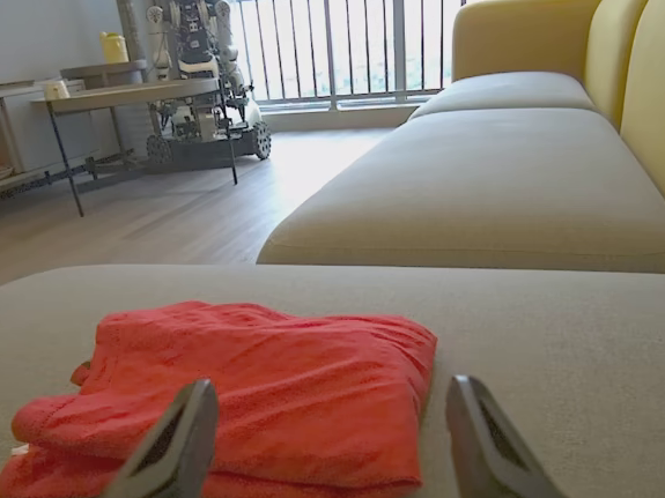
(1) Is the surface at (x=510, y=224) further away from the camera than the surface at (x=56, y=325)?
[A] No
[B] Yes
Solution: B
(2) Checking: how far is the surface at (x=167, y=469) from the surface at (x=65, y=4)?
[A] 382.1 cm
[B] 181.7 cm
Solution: A
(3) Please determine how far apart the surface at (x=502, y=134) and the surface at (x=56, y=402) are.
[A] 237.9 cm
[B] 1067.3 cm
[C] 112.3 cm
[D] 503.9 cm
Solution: C
